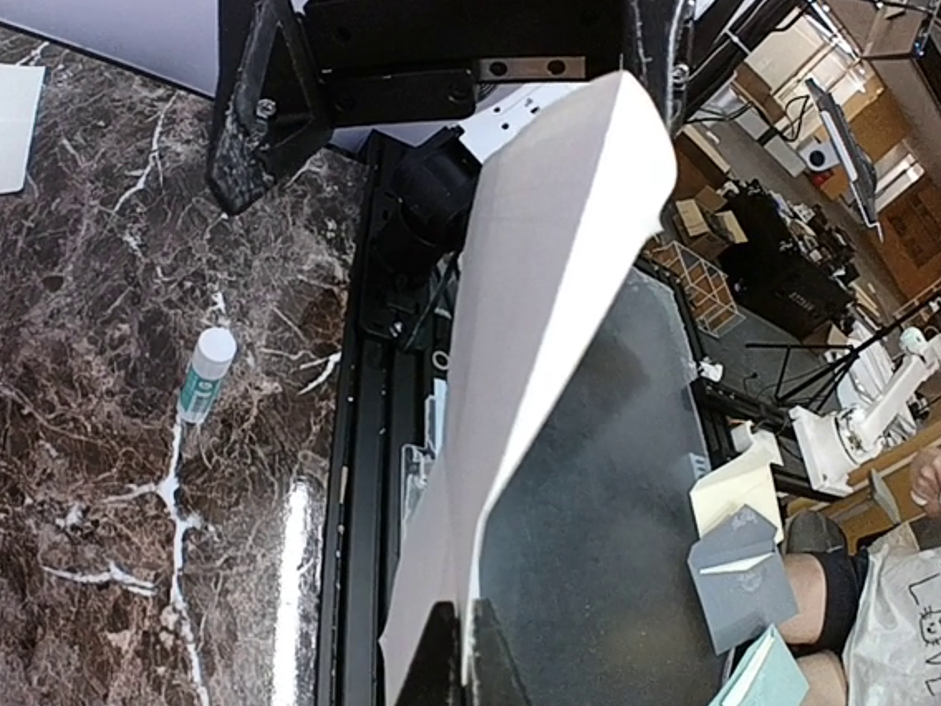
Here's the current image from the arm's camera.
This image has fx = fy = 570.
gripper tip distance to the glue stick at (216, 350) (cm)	25.7
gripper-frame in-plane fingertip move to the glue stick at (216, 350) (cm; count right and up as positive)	(-13.7, -5.3)
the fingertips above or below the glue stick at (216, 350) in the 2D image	below
